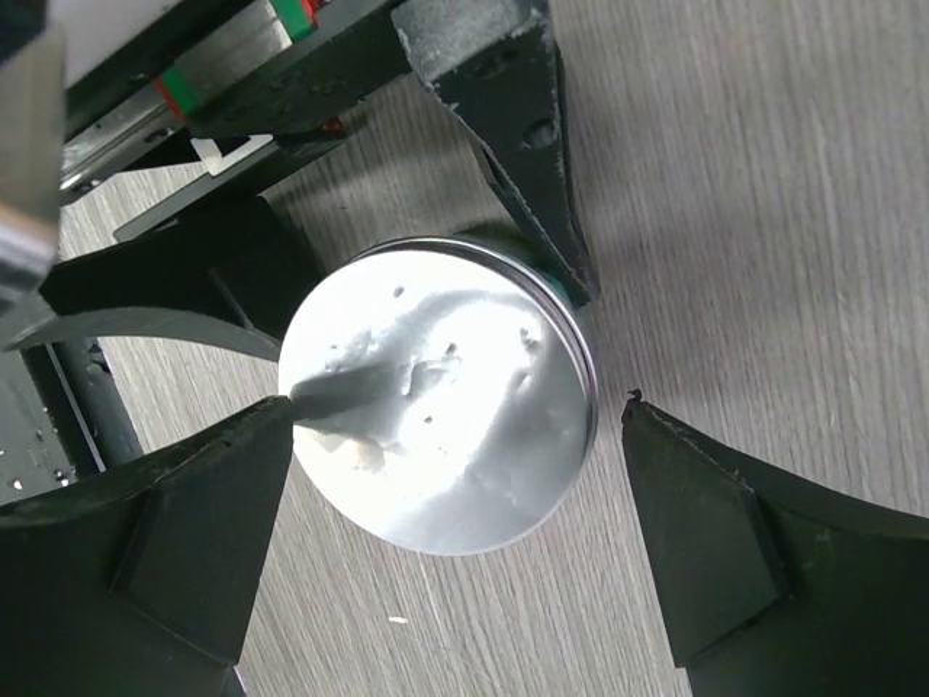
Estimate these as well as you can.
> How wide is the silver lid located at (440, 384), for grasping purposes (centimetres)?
8.0cm.
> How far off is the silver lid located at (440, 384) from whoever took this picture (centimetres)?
13.9cm.
